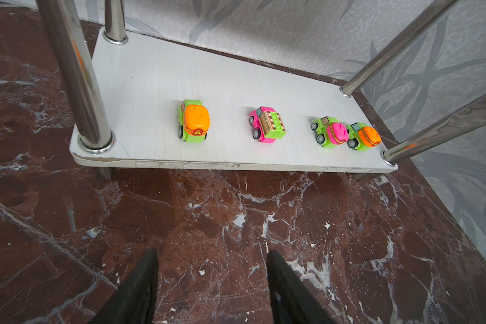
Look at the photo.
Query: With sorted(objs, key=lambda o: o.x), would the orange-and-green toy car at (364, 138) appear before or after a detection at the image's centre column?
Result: after
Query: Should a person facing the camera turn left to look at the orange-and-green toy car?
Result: yes
